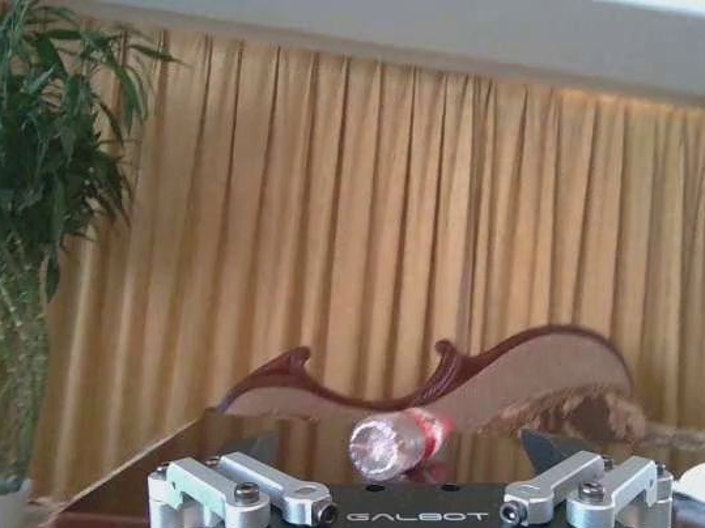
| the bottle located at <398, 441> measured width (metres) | 0.062 |
